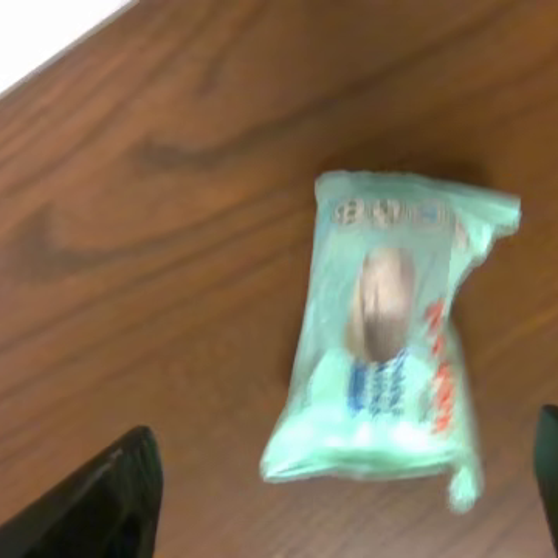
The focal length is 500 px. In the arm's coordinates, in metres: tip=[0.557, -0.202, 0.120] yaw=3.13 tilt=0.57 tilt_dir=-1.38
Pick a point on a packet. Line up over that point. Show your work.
Packet: at (374, 423)
Going straight down, the gripper lands at: (364, 408)
Error right in the picture ~ 0.003 m
Error up in the picture ~ -0.005 m
Picture right, in the arm's axes = (cos(yaw), sin(yaw)) = (cos(3.13), sin(3.13)) = (-1.000, 0.012)
Picture up, in the arm's axes = (-sin(yaw), cos(yaw)) = (-0.012, -1.000)
Move = error right * picture right + error up * picture up = 0.003 * (-1.000, 0.012) + (-0.005) * (-0.012, -1.000) = (-0.003, 0.005) m
New position = tip + move = (0.557, -0.202) + (-0.003, 0.005) = (0.554, -0.197) m
Length of the move = sqrt((-0.003)**2 + 0.005**2) = 0.006 m
Lined up to begin with (within 0.02 m)? 0.006 < 0.02, so yes
